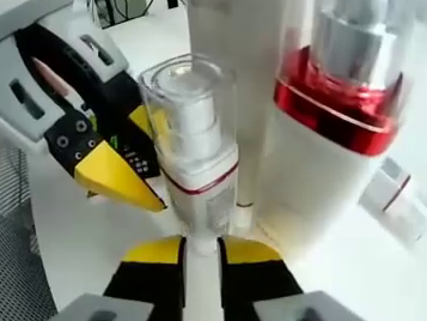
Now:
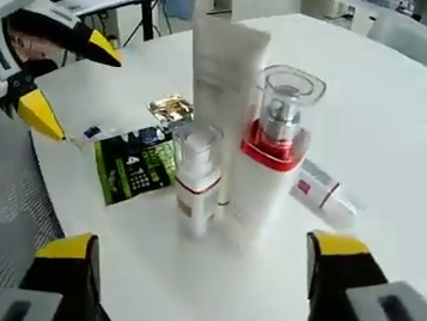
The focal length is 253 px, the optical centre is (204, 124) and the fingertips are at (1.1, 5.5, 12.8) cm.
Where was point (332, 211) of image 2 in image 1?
[399, 215]
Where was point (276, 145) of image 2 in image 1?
[351, 89]
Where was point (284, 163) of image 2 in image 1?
[368, 124]
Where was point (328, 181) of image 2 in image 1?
[398, 173]
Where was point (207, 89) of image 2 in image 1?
out of view
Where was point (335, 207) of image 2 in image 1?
[404, 210]
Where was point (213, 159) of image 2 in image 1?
[220, 124]
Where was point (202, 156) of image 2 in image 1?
[197, 113]
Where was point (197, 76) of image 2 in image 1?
out of view
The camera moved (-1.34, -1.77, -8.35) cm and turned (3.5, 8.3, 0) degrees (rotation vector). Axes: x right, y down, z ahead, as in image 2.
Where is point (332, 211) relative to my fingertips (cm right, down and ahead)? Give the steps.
In image 1: (399, 215)
Lens distortion: too large to triangulate
Depth ≈ 23.7 cm
Right of the camera ≈ 13.9 cm
Down from the camera ≈ 9.5 cm
From the fingertips = (right, down, depth) - fingertips = (13.9, 9.5, 23.7) - (1.1, 5.5, 12.8) = (12.8, 4.0, 10.9) cm
Between the fingers? no
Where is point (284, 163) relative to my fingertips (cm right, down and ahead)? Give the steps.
In image 1: (368, 124)
Lens distortion: too large to triangulate
Depth ≈ 13.9 cm
Right of the camera ≈ 4.6 cm
Down from the camera ≈ 2.2 cm
From the fingertips = (right, down, depth) - fingertips = (4.6, 2.2, 13.9) - (1.1, 5.5, 12.8) = (3.5, -3.3, 1.1) cm
Between the fingers? no
